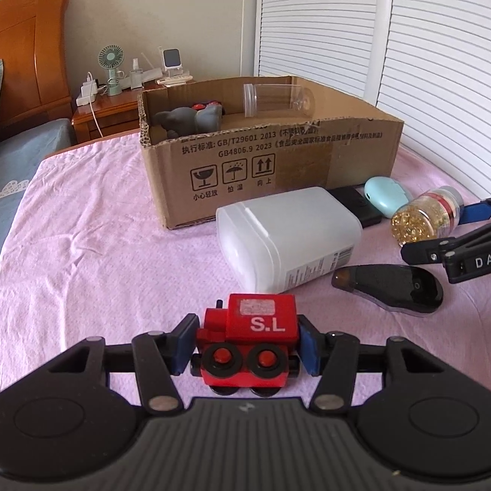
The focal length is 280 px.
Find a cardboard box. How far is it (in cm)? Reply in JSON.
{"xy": [347, 144], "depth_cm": 22.6}
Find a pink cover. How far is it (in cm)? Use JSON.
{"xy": [89, 261], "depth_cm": 19.6}
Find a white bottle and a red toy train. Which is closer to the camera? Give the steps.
White bottle: at (280, 241), depth: about 15.8 cm
Red toy train: at (246, 342), depth: about 12.1 cm
Depths: 12.1 < 15.8
Closer to the camera: red toy train
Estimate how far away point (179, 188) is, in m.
0.20
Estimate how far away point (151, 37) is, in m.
0.88
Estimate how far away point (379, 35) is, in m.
0.47
